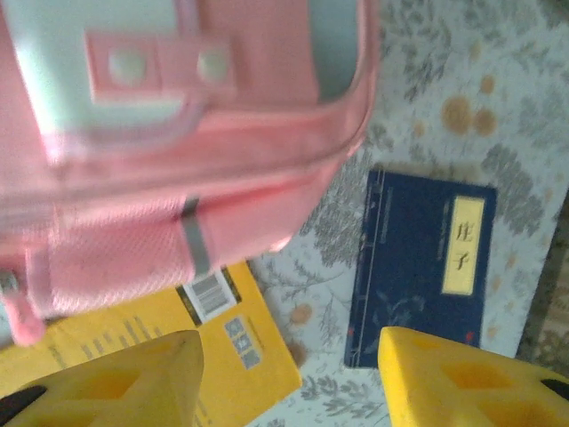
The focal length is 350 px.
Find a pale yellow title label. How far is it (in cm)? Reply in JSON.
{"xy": [463, 246], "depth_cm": 33.1}
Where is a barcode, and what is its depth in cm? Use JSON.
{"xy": [212, 295], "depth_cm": 25.5}
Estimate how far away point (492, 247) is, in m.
0.39
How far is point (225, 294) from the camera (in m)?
0.26
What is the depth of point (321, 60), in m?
0.15
